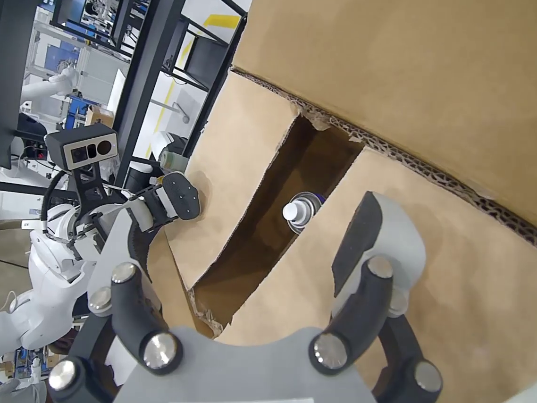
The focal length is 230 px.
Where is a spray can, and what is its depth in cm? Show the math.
Pixel: (304, 205)
Edges: (288, 224), (313, 193)
Apparent span = √((313 - 288)² + (224 - 193)²) = 40 px
Real span ≈ 3.8 cm
Distance from the camera = focal length × real span / apparent span = 230 × 3.8 / 40 = 21.9 cm
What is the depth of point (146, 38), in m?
0.724
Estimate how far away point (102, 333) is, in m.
0.072
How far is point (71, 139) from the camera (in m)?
0.229
